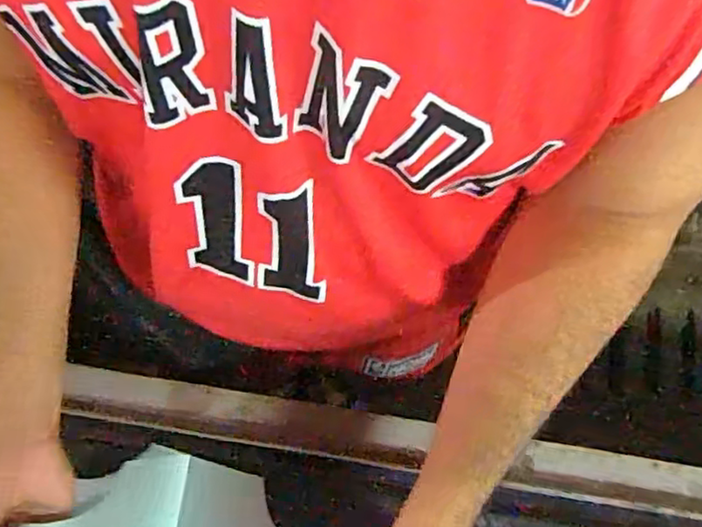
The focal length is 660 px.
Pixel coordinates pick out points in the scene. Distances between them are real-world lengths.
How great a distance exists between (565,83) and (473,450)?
251 mm

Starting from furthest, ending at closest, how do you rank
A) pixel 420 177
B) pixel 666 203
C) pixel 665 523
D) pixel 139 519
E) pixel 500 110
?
1. pixel 665 523
2. pixel 139 519
3. pixel 666 203
4. pixel 420 177
5. pixel 500 110

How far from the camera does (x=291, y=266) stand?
1.258 ft

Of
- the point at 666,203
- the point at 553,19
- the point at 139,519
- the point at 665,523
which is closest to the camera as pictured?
the point at 553,19

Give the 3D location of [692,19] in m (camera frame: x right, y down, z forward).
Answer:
(0.101, -0.072, 0.209)

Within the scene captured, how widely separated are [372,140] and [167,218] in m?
0.152

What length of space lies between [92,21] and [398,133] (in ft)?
0.417

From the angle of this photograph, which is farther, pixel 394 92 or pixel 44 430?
pixel 44 430

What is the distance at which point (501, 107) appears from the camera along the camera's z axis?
24.8 centimetres

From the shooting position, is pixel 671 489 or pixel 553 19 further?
pixel 671 489

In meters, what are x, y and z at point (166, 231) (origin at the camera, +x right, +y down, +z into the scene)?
(-0.110, -0.018, 0.388)

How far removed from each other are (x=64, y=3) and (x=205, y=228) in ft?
0.480

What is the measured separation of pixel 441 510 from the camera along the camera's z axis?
404 millimetres

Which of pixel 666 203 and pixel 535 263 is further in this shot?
pixel 535 263

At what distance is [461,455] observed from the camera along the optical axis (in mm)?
414

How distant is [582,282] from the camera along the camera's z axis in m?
0.406

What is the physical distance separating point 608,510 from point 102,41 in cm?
48.0

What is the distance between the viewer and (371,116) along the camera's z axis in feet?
0.870

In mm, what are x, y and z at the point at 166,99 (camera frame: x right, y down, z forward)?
(-78, -68, 279)

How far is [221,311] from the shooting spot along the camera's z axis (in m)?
0.473

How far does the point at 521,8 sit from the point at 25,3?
7.44 inches

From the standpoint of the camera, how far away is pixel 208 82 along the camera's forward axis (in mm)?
282

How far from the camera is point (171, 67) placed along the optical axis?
0.266 metres
